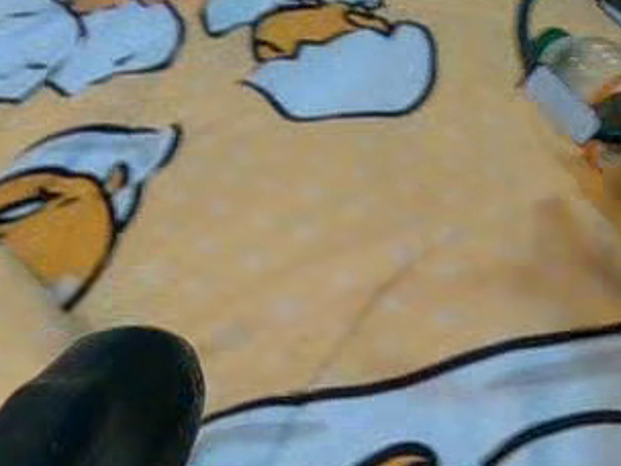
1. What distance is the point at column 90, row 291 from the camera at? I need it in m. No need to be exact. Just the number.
0.40
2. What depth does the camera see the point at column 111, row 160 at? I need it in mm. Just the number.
488
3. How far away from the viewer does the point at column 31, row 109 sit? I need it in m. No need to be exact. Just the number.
0.54
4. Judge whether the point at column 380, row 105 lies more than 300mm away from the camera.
yes
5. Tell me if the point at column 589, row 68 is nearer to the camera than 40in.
yes
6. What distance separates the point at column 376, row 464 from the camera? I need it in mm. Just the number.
320
